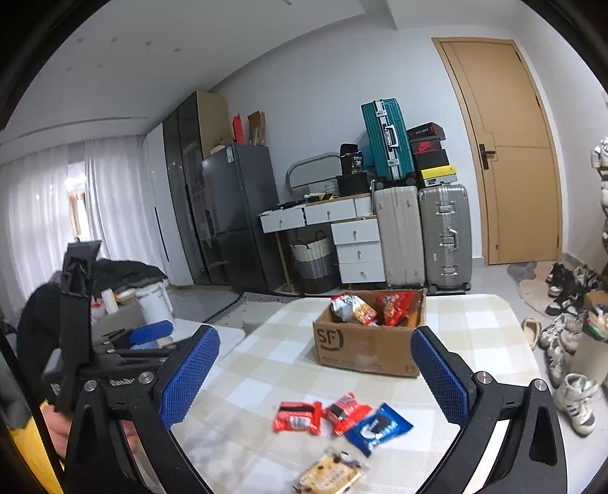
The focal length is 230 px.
Q1. The brown cardboard box @ (364, 348) is how far from the camera? Measure in meters.
A1. 0.42 meters or so.

Q2. If I'm looking through this camera, how far away is the spot at (446, 238)? Measure in meters.
A2. I'd estimate 1.72 meters.

Q3. So which is further, the spot at (373, 256) or the spot at (140, 163)?
A3. The spot at (140, 163) sits farther back.

Q4. What's the depth to the spot at (475, 233)? Measure in meters.
A4. Close to 2.16 meters.

Q5. Say which is nearer to the lens: the spot at (131, 301) or the spot at (317, 132).
A5. Should be the spot at (131, 301).

Q6. Camera distance of the spot at (323, 222)? Measure in meters.
A6. I'd estimate 2.25 meters.

